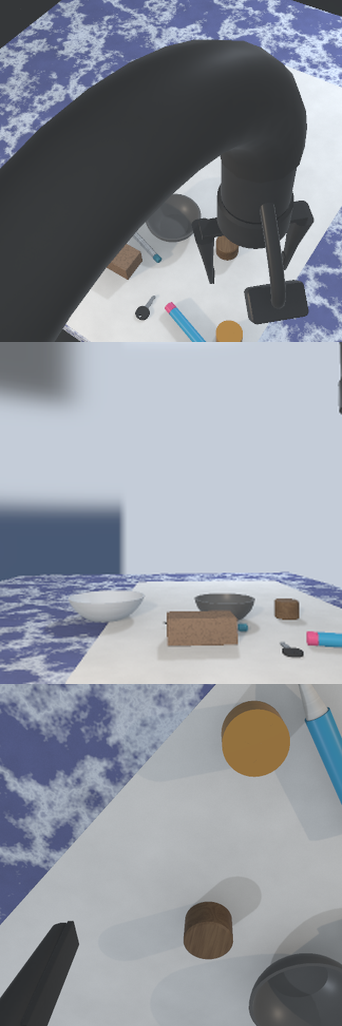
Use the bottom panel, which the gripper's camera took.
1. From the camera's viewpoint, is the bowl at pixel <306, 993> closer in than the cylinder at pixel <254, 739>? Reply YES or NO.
NO
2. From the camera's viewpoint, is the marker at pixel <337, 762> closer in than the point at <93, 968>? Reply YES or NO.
YES
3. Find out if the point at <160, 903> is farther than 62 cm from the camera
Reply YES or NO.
NO
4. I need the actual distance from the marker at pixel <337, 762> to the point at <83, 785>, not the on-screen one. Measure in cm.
16.0 cm
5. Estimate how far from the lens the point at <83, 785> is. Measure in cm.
28.6 cm
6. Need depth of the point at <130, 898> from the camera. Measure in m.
0.329 m
